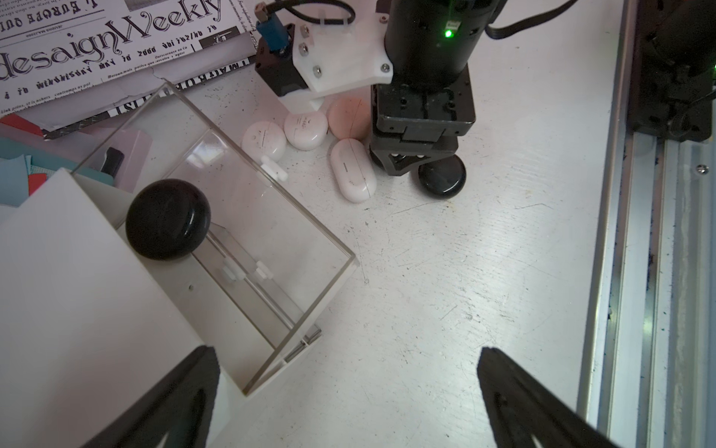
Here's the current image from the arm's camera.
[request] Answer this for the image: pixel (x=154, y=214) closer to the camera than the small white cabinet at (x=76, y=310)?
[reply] no
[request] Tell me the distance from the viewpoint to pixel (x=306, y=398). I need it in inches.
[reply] 9.2 inches
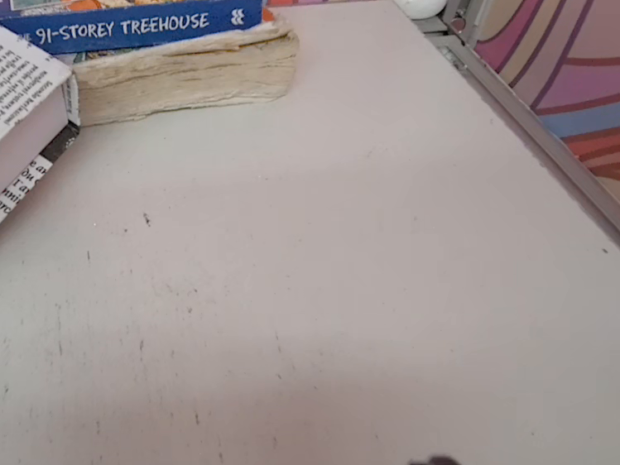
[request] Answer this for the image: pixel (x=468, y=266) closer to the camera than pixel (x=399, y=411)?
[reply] no
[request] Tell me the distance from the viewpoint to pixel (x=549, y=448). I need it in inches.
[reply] 8.8 inches
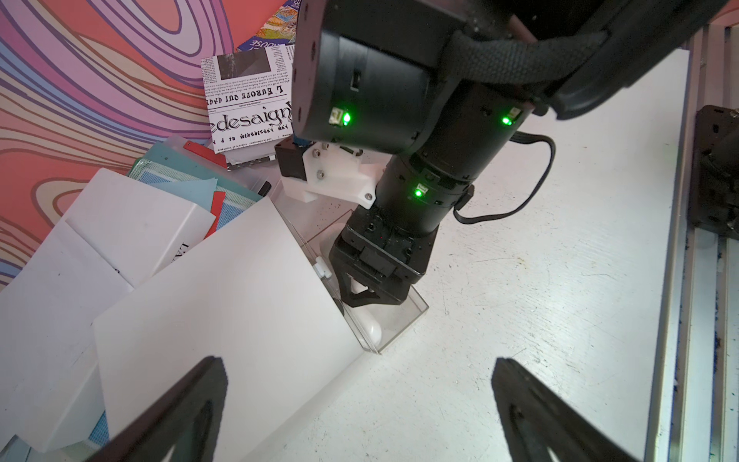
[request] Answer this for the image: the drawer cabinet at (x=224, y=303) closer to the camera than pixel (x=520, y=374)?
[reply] no
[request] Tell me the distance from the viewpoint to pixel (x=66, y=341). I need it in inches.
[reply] 11.1 inches
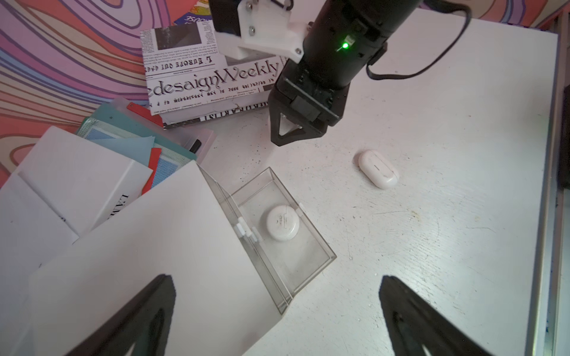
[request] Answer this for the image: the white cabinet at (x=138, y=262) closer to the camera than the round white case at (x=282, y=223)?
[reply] yes
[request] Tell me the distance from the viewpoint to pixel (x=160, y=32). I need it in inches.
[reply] 14.9 inches
